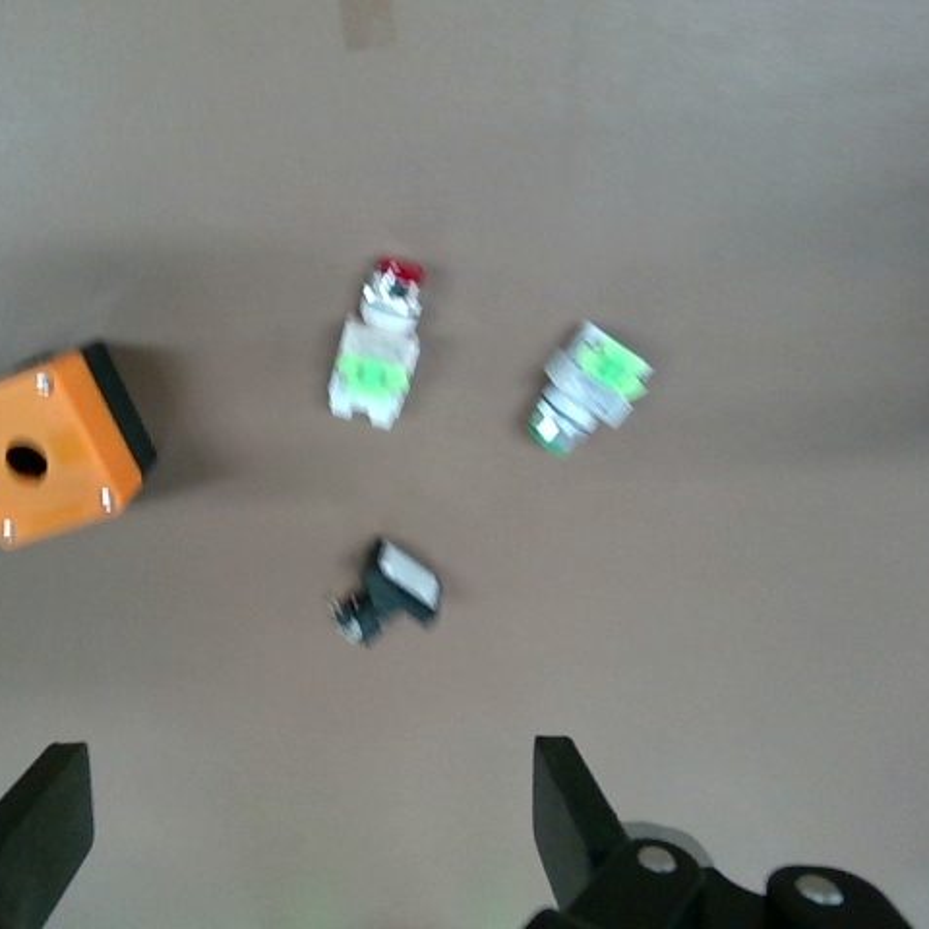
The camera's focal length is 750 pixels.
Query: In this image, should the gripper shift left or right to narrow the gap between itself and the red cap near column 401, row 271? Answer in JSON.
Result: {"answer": "right"}
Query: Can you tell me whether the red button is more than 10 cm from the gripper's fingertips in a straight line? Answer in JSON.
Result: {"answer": true}
